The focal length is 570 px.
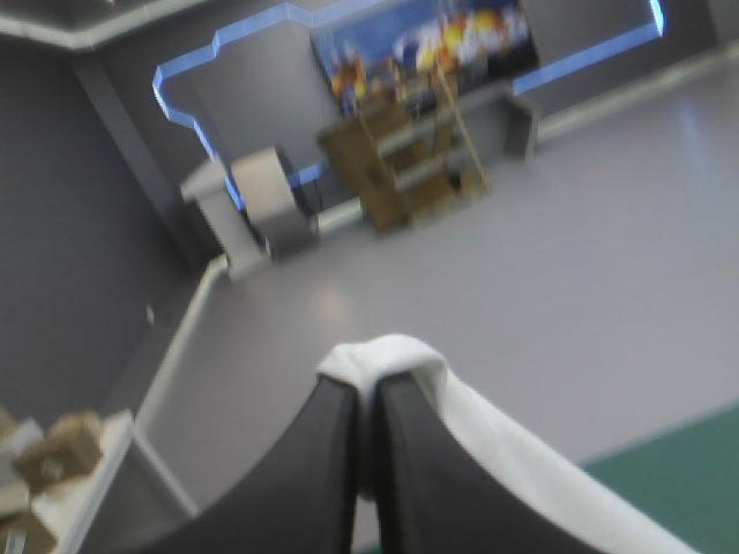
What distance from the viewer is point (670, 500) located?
2.244 feet

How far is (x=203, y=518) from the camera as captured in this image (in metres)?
0.065

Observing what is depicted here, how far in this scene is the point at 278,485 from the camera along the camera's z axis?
7.3 centimetres

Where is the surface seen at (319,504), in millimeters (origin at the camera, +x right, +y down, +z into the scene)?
(-5, 30, 68)

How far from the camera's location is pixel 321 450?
0.081 m

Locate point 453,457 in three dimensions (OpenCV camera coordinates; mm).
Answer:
(12, 29, 80)

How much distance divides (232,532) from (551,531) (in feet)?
0.112

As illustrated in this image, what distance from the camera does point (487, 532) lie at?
0.062m

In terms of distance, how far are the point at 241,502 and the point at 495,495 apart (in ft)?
0.101

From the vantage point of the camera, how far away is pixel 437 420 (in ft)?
0.296

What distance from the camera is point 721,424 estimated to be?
75.2 cm

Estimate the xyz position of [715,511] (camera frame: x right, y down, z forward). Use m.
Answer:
(0.394, 0.297, 0.647)

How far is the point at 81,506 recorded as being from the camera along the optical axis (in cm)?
125.8

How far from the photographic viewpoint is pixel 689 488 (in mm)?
688

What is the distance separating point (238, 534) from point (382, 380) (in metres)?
0.047

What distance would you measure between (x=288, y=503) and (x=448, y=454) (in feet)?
0.080

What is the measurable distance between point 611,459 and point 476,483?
81.3cm

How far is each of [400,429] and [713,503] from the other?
740 millimetres
